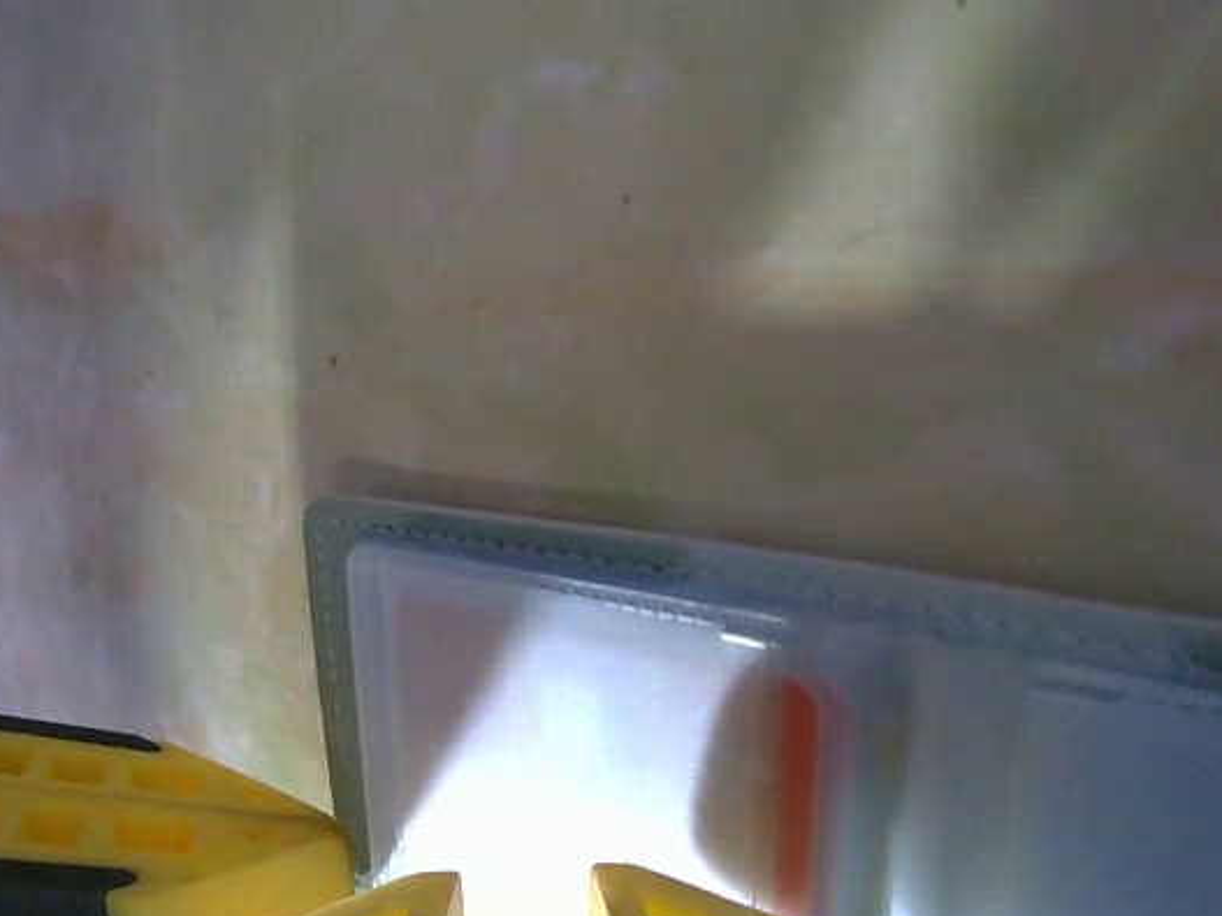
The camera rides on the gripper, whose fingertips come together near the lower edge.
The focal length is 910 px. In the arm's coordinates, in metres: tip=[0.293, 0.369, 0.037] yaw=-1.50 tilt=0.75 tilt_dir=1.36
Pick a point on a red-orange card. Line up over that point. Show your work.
Red-orange card: at (798, 787)
Spot straight below the gripper: (644, 826)
Gap right in the image ~ 0.020 m
Gap up in the image ~ 0.013 m
Image right, in the arm's axes = (cos(yaw), sin(yaw)) = (cos(-1.50), sin(-1.50)) = (0.071, -0.997)
Image up, in the arm's axes = (-sin(yaw), cos(yaw)) = (0.997, 0.071)
Move = gap right * image right + gap up * image up = 0.020 * (0.071, -0.997) + 0.013 * (0.997, 0.071) = (0.014, -0.019) m
Target = tip + move = (0.293, 0.369) + (0.014, -0.019) = (0.307, 0.350) m
Length of the move = sqrt(0.014**2 + (-0.019)**2) = 0.024 m
Lined up to begin with (within 0.02 m)? 0.024 >= 0.02, so no
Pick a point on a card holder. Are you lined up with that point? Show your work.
Card holder: at (460, 541)
Spot straight below the gripper: (644, 826)
Gap right in the image ~ -0.028 m
Gap up in the image ~ 0.032 m
Image right, in the arm's axes = (cos(yaw), sin(yaw)) = (cos(-1.50), sin(-1.50)) = (0.071, -0.997)
Image up, in the arm's axes = (-sin(yaw), cos(yaw)) = (0.997, 0.071)
Move = gap right * image right + gap up * image up = -0.028 * (0.071, -0.997) + 0.032 * (0.997, 0.071) = (0.030, 0.030) m
Target = tip + move = (0.293, 0.369) + (0.030, 0.030) = (0.323, 0.399) m
Length of the move = sqrt(0.030**2 + 0.030**2) = 0.042 m
Lined up (within 0.02 m)? 0.042 >= 0.02, so no
